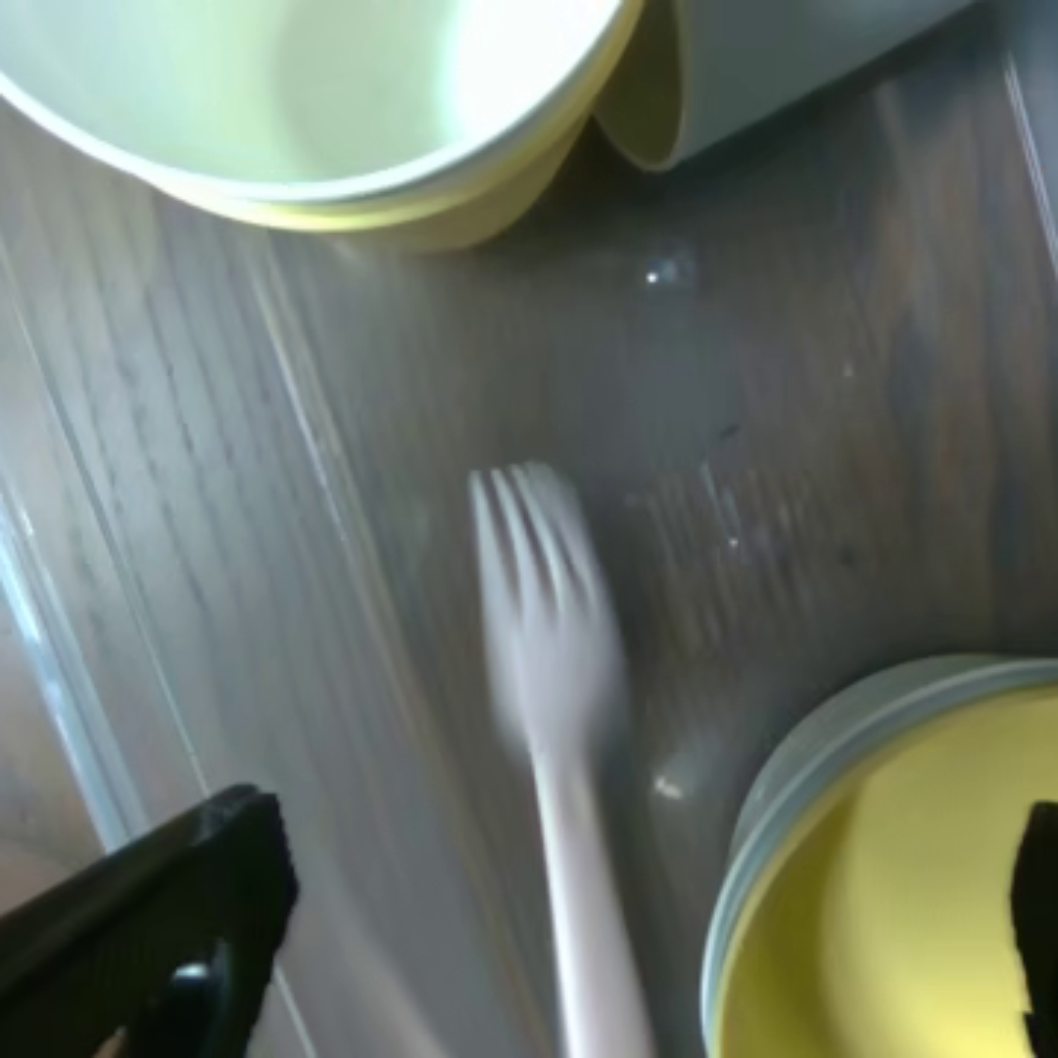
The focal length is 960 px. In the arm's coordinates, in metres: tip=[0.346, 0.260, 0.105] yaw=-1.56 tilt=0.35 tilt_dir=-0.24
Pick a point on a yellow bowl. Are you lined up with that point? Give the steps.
Yellow bowl: at (859, 944)
Going straight down, the gripper lands at: (592, 637)
Error right in the picture ≈ 0.057 m
Error up in the picture ≈ -0.067 m
Picture right, in the arm's axes = (cos(yaw), sin(yaw)) = (cos(-1.56), sin(-1.56)) = (0.011, -1.000)
Picture up, in the arm's axes = (-sin(yaw), cos(yaw)) = (1.000, 0.011)
Move = error right × picture right + error up × picture up = 0.057 × (0.011, -1.000) + (-0.067) × (1.000, 0.011) = (-0.066, -0.058) m
Target = tip + move = (0.346, 0.260) + (-0.066, -0.058) = (0.280, 0.202) m
Length of the move = √((-0.066)² + (-0.058)²) = 0.088 m
Lined up (within 0.02 m)? 0.088 ≥ 0.02, so no
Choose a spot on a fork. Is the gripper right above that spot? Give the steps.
Fork: at (551, 633)
Going straight down, the gripper lands at: (592, 637)
Error right in the picture ≈ -0.009 m
Error up in the picture ≈ 0.000 m
Picture right, in the arm's axes = (cos(yaw), sin(yaw)) = (cos(-1.56), sin(-1.56)) = (0.011, -1.000)
Picture up, in the arm's axes = (-sin(yaw), cos(yaw)) = (1.000, 0.011)
Move = error right × picture right + error up × picture up = -0.009 × (0.011, -1.000) + 0.000 × (1.000, 0.011) = (0.000, 0.009) m
Target = tip + move = (0.346, 0.260) + (0.000, 0.009) = (0.346, 0.269) m
Length of the move = √(0.000² + 0.009²) = 0.009 m
Lined up (within 0.02 m)? 0.009 < 0.02, so yes
